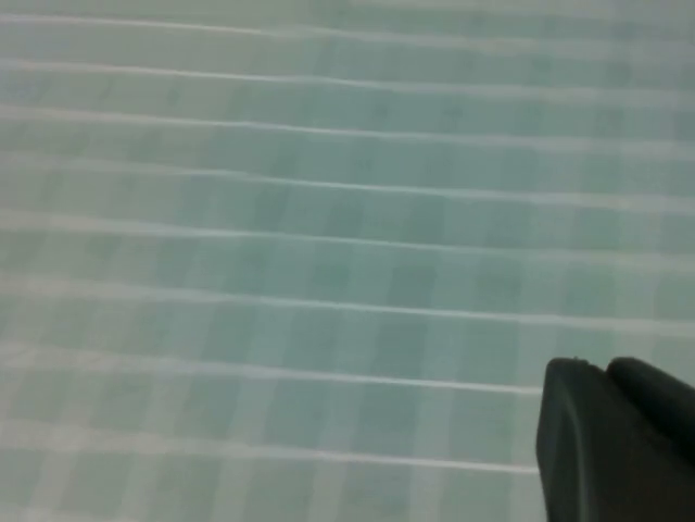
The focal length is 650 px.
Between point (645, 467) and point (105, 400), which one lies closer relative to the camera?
point (645, 467)

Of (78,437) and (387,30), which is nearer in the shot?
(78,437)

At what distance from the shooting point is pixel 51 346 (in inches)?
14.87

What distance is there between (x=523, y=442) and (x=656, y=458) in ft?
0.87

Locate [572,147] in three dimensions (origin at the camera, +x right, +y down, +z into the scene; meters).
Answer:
(0.143, -0.077, 0.411)

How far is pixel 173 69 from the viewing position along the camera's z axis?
1.550ft

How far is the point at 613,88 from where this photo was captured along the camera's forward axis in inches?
16.86

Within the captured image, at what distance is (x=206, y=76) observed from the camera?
467 mm

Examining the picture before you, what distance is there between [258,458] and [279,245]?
12.6 centimetres

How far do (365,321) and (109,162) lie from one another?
204 mm

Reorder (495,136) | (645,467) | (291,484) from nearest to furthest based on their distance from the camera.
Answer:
(645,467) → (291,484) → (495,136)

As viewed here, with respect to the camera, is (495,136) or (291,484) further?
(495,136)

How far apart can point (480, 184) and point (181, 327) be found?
19.9 centimetres

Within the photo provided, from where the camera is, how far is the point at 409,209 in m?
0.40

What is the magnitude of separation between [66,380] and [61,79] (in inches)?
8.95

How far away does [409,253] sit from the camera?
1.275 feet

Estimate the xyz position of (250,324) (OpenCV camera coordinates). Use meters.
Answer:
(-0.053, 0.031, 0.374)

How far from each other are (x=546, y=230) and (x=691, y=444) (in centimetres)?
31.7

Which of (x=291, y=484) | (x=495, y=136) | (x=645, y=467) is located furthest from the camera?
(x=495, y=136)

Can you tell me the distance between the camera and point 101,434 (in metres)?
0.35

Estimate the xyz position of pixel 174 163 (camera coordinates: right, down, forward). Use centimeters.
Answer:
(-11.1, -7.0, 43.1)

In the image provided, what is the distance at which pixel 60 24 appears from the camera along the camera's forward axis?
498 millimetres

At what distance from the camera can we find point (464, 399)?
34.3 centimetres
